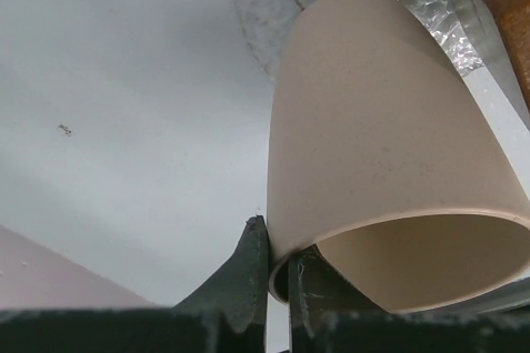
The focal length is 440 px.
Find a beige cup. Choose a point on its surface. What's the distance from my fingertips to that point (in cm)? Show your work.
Where the fingertips would meet: at (280, 214), depth ≈ 14.9 cm
Beige cup: at (391, 175), depth ≈ 10.1 cm
Forward = object depth − fingertip depth = 10.1 − 14.9 = -4.8 cm
Right of the fingertips ≈ 2.7 cm
Down from the fingertips ≈ -1.5 cm
Total distance = √(forward² + right² + down²) = √((-4.8)² + 2.7² + (-1.5)²) = 5.7 cm
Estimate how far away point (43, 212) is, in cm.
27.4
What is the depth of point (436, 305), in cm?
14.6
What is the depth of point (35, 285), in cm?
33.3
